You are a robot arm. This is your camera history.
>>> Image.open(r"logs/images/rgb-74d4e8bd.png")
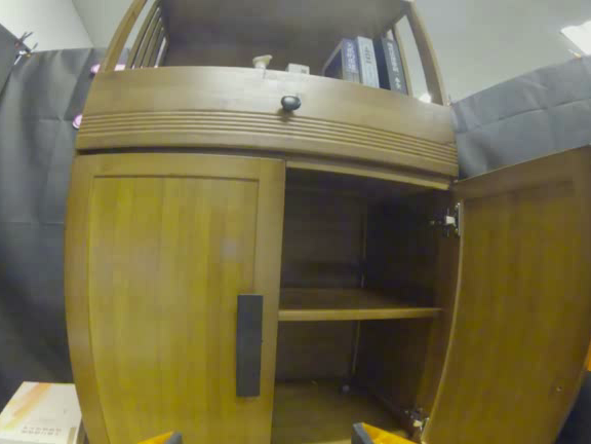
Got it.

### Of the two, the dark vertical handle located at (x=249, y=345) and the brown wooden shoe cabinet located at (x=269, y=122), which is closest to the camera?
the dark vertical handle

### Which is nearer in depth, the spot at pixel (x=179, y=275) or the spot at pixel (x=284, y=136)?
the spot at pixel (x=179, y=275)

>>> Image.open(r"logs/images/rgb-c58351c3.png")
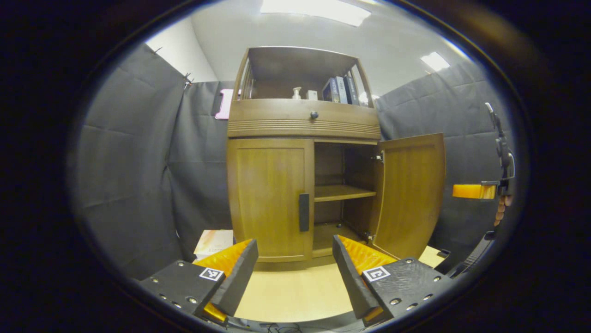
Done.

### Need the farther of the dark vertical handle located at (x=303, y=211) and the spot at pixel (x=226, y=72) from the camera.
the spot at pixel (x=226, y=72)

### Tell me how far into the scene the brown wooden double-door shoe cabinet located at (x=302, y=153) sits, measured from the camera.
48.4 cm

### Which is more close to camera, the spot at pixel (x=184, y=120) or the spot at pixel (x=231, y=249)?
the spot at pixel (x=231, y=249)

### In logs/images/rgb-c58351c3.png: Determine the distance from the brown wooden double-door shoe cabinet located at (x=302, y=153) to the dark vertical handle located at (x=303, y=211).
21.8 cm

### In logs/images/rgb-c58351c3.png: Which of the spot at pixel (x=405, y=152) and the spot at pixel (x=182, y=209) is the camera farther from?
the spot at pixel (x=182, y=209)

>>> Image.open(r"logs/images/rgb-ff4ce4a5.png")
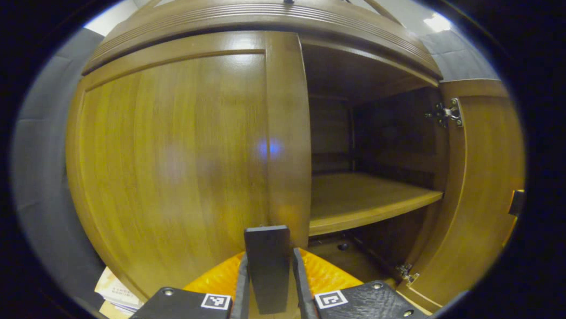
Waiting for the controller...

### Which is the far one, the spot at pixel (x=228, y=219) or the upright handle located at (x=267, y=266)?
the spot at pixel (x=228, y=219)

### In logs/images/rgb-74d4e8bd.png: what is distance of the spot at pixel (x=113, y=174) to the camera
37.6 cm

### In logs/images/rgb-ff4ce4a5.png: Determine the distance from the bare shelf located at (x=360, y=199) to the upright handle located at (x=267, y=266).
18.6 cm

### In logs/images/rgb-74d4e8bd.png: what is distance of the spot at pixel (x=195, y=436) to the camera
36.8 cm

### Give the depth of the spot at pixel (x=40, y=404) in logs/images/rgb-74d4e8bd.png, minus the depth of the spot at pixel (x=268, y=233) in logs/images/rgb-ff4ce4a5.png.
31.0 cm

